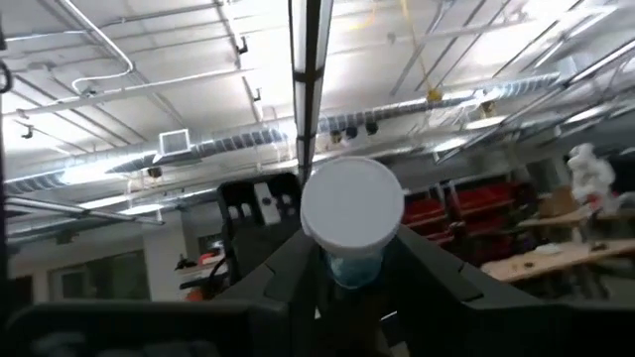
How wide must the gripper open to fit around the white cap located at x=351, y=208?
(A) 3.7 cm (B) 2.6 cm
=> B
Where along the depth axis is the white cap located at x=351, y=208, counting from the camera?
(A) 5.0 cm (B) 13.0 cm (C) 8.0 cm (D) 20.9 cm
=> C
